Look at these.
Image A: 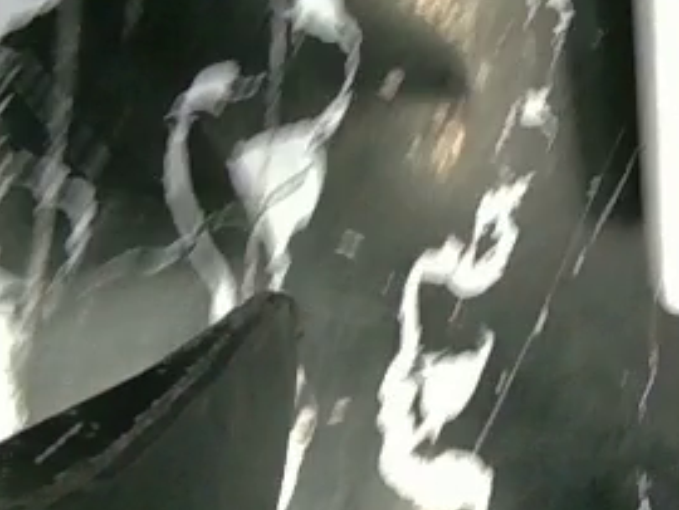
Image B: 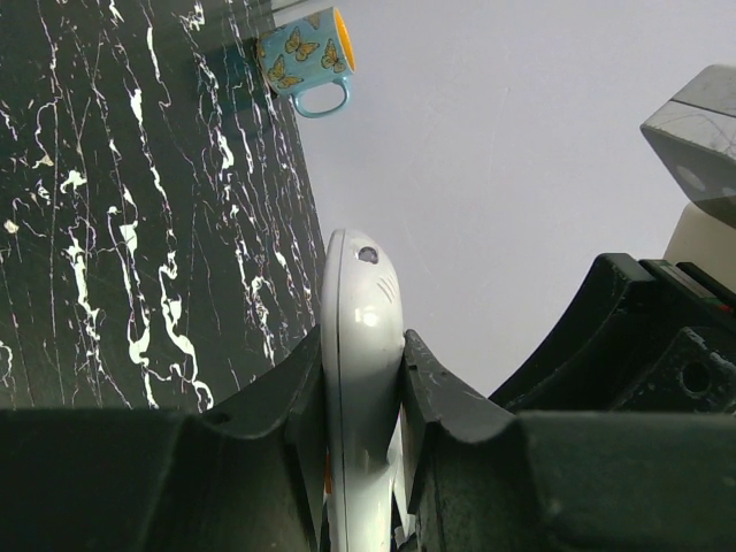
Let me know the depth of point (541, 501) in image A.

23.0 cm

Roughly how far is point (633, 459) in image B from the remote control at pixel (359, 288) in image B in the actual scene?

8.0 cm

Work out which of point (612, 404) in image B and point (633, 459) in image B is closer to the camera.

point (633, 459) in image B

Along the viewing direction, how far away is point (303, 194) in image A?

16.2 cm

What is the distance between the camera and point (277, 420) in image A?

14.0 cm

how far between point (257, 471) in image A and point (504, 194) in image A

7.2 cm

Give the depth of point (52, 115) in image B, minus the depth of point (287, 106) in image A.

10.6 cm

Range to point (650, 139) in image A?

17.4 cm

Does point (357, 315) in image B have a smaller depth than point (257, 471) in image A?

yep

